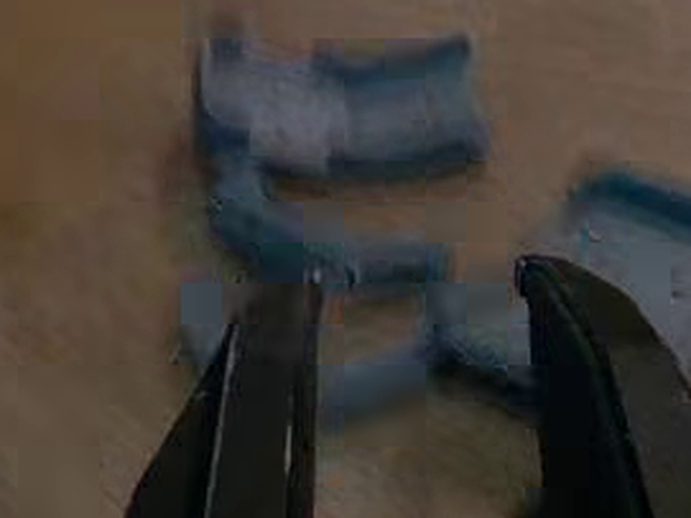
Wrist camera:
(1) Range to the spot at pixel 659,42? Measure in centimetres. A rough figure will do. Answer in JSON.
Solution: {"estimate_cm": 32}
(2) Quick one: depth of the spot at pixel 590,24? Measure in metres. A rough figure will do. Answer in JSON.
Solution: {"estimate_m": 0.33}
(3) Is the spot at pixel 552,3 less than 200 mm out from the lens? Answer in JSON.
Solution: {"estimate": false}
